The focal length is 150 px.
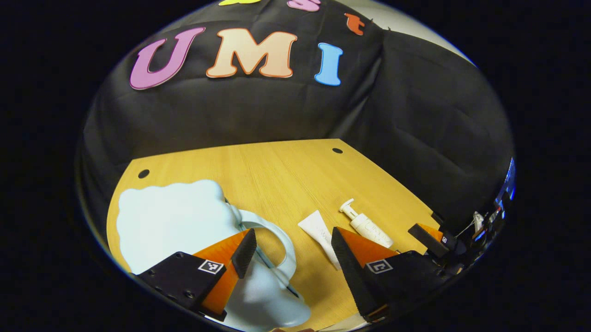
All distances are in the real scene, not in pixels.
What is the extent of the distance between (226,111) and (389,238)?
2.235 feet

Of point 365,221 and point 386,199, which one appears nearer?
point 365,221

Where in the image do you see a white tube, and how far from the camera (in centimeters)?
(318, 230), 26.5 centimeters

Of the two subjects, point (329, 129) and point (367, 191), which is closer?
point (367, 191)

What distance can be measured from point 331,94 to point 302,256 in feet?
2.37

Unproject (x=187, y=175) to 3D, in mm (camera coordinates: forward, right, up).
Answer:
(372, -334, -23)

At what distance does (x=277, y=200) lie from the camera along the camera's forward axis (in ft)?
1.16

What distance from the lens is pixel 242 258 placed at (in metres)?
0.09

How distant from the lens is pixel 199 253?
75mm

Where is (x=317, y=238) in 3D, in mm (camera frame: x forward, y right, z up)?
(253, 44, -150)

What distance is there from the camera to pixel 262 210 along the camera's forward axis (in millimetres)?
318

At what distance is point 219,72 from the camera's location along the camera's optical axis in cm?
36.0

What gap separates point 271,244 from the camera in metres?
0.24

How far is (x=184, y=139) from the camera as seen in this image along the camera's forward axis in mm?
476

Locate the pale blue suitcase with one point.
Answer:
(171, 221)

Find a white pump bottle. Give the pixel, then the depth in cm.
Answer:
[367,226], 26.4 cm

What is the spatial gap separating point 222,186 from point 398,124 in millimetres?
837

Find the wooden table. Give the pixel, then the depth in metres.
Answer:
[286, 175], 0.453 metres

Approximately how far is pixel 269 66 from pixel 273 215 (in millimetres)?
573

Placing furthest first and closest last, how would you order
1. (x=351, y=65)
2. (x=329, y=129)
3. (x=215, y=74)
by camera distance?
(x=329, y=129)
(x=351, y=65)
(x=215, y=74)

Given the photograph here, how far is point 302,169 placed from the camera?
0.50 meters
